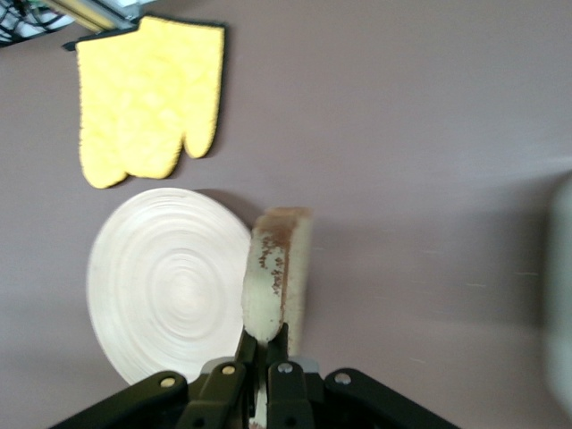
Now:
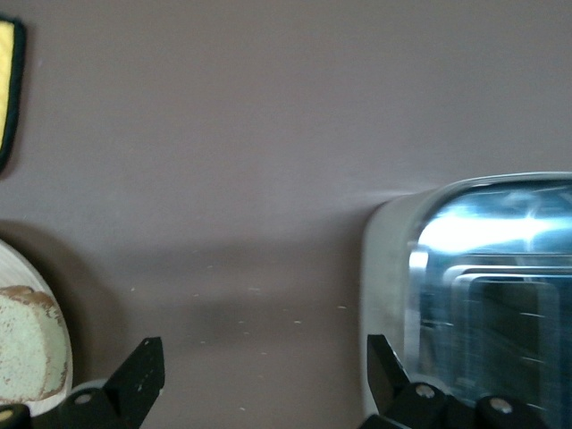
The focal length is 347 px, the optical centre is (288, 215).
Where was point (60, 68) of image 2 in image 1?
[256, 59]
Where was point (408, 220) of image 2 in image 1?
out of view
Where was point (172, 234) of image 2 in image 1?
[354, 200]
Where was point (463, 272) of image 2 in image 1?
out of view
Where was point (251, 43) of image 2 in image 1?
[433, 14]
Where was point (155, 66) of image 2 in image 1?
[339, 48]
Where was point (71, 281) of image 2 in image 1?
hidden
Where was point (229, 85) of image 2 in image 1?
[410, 59]
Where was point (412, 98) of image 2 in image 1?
out of view
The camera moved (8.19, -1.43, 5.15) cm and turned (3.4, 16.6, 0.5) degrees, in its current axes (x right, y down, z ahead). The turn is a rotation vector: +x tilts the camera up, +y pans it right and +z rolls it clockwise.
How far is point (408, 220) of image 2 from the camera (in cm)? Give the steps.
Match in image 1: out of view, so can't triangulate
Depth ≈ 19.7 cm
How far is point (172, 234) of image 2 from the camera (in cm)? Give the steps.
Match in image 1: (354, 200)
Lens distortion: small
Corrected for the turn = (354, 200) rotated by (-3.4, -16.6, -0.5) degrees = (252, 221)
Shift in x = 252 - 172 = 80 px
Pixels from centre = 252 - 288 = -36 px
Depth = (focal length * move right - pixels from centre * move ahead) / shift = (347 * 8.19 - (-36) * 5.15) / 80 = (2841.93 - (-185.4)) / 80 = 3027.33 / 80 = 37.8 cm
